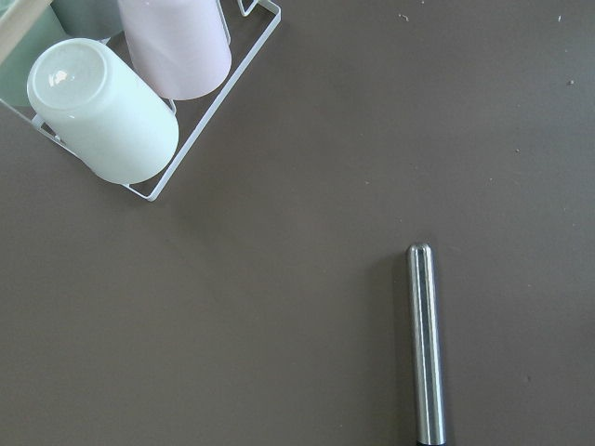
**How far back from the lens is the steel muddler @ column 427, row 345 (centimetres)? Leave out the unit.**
38.3

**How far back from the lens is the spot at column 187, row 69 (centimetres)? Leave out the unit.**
30.8

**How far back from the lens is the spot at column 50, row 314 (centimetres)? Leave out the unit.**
39.0

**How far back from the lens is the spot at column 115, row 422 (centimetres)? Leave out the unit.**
38.0

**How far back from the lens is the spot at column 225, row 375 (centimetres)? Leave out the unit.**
39.0

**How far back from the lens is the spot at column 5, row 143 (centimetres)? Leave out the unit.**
40.9

